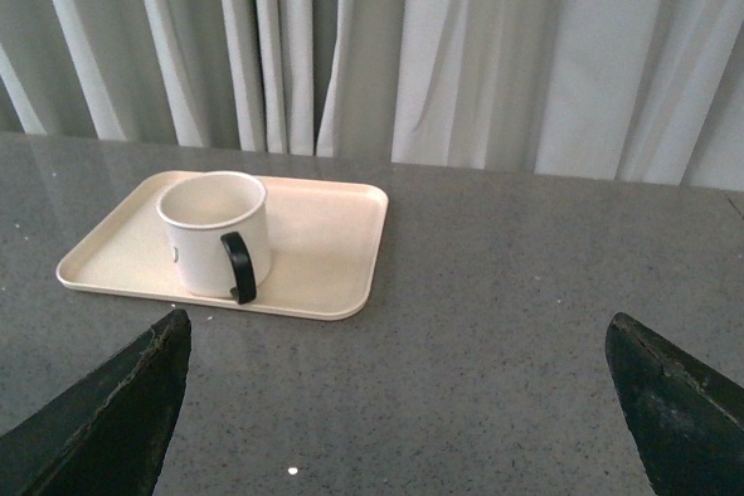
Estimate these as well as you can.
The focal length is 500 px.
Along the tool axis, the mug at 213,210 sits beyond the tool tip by 36 cm.
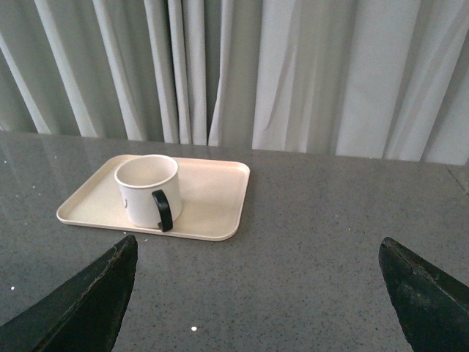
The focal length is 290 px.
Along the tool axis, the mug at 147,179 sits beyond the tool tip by 35 cm.
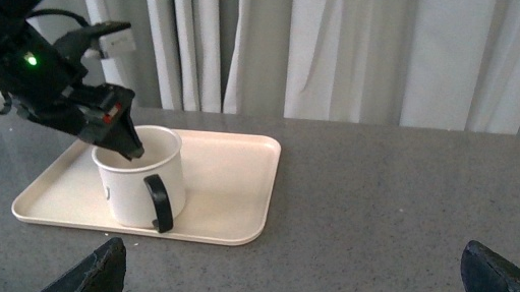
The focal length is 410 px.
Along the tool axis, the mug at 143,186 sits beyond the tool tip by 27 cm.
